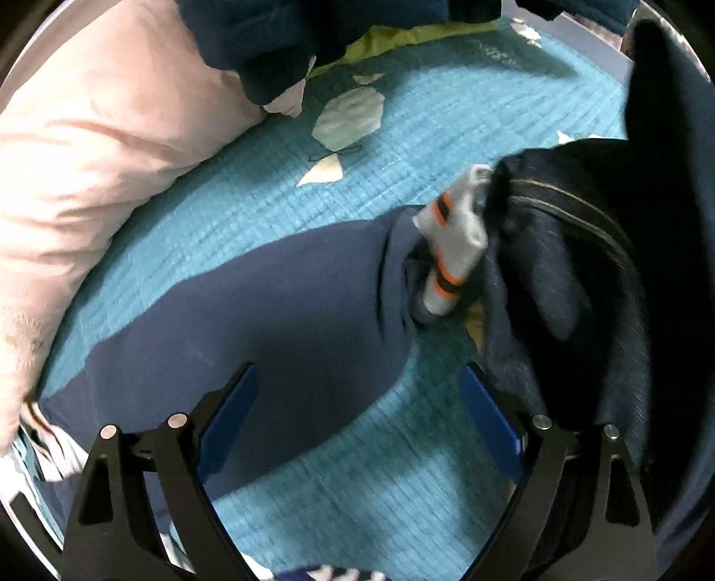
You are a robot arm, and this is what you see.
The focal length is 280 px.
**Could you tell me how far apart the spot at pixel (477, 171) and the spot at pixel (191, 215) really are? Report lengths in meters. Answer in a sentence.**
As the crow flies, the spot at pixel (477, 171) to the spot at pixel (191, 215) is 0.241 metres.

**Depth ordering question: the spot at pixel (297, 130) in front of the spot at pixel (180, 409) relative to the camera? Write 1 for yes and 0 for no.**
0

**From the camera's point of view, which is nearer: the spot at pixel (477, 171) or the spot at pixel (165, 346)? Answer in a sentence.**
Between the spot at pixel (477, 171) and the spot at pixel (165, 346), the one more in the foreground is the spot at pixel (477, 171).

